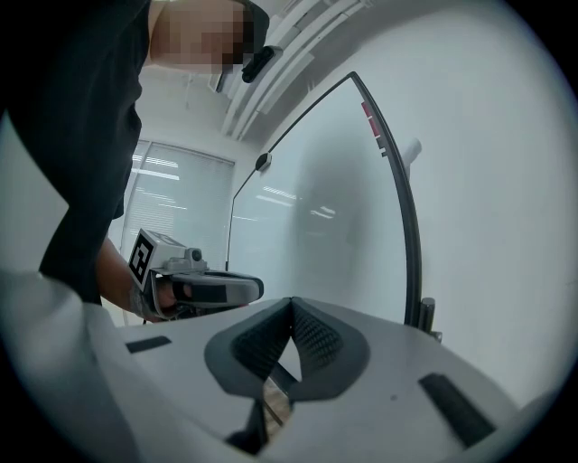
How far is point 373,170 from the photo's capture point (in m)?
0.21

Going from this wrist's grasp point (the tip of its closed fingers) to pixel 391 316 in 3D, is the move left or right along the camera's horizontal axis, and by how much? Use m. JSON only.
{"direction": "right", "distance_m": 0.161}

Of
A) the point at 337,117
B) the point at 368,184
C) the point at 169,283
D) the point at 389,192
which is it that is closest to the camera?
the point at 169,283

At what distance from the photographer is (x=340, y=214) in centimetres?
26.3

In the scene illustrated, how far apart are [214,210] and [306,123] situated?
1.36 metres

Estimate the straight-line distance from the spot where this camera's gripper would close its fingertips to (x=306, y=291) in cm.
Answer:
23.6

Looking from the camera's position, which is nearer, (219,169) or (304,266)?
(304,266)

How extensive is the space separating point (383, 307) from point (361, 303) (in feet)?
0.13

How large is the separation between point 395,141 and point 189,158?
1844 millimetres

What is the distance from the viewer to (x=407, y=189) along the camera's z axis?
0.16 metres

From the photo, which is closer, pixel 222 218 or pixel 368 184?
pixel 368 184

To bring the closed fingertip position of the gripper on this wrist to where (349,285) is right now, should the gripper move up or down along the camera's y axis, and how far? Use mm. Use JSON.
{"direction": "down", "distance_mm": 46}

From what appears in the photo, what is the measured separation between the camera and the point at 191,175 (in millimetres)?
1274

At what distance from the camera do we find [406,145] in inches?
6.75

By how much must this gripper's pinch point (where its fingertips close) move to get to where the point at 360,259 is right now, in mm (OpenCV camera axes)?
(129, -2, 112)

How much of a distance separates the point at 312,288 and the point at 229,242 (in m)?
0.94

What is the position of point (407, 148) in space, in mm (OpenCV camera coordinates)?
(203, -142, 171)

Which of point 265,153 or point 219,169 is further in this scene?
point 219,169

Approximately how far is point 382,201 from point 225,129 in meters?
2.02

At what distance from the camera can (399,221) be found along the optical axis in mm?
172

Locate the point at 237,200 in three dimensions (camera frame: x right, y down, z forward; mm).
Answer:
(-413, -242, 1031)

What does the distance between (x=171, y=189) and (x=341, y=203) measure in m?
1.66

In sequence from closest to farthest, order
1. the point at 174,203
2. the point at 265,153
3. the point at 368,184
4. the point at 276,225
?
1. the point at 368,184
2. the point at 276,225
3. the point at 265,153
4. the point at 174,203

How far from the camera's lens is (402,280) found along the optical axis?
6.20 inches

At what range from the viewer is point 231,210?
117.5 cm

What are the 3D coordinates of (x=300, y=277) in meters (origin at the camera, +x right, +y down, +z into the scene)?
(0.027, 0.120, 0.342)

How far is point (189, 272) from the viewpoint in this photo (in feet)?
0.52
